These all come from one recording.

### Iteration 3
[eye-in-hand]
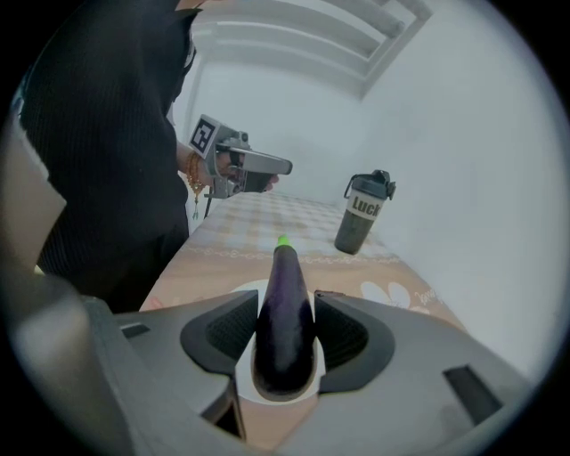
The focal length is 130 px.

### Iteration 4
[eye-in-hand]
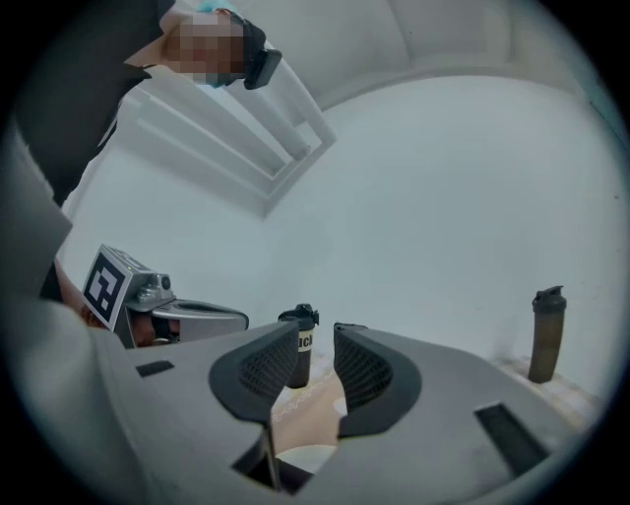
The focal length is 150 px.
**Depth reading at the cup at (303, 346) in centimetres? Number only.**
31.6

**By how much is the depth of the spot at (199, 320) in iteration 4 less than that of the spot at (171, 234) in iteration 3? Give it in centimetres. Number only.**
10.1

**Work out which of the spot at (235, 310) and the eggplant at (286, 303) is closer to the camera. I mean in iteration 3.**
spot at (235, 310)

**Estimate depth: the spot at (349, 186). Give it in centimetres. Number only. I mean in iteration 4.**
67.1

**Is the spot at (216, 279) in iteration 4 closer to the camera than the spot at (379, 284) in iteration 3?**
No

